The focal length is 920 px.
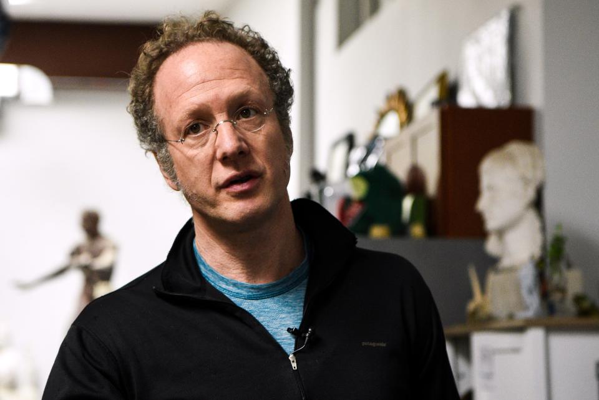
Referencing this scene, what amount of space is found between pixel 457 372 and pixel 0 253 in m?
8.76

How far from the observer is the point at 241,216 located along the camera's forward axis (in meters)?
1.67

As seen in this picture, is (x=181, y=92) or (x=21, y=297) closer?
(x=181, y=92)

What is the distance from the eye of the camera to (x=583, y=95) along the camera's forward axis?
3.89 meters

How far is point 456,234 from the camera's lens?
4.27 m

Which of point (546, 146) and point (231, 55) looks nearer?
point (231, 55)

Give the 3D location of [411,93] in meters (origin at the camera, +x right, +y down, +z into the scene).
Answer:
(0.72, -0.68, 5.91)

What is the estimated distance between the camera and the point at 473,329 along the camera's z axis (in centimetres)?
335

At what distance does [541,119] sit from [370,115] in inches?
113

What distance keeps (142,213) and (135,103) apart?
9.79m

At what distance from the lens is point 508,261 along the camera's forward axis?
11.4 feet

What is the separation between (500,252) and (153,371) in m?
2.21

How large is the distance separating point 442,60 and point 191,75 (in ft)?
12.5

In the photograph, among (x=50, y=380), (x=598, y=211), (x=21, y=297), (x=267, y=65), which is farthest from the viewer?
(x=21, y=297)

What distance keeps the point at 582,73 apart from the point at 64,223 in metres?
8.74

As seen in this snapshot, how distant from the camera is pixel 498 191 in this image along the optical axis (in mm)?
3508

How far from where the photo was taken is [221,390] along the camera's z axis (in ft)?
5.13

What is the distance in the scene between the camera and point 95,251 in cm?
977

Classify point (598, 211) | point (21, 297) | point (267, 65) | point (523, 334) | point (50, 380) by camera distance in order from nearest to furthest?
point (50, 380), point (267, 65), point (523, 334), point (598, 211), point (21, 297)

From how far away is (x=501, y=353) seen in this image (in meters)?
3.19

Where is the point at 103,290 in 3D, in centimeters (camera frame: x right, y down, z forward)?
(-199, 92, 936)

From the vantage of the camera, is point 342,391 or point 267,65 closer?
point 342,391

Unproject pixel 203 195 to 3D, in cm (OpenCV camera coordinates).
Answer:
(-18, -1, 172)
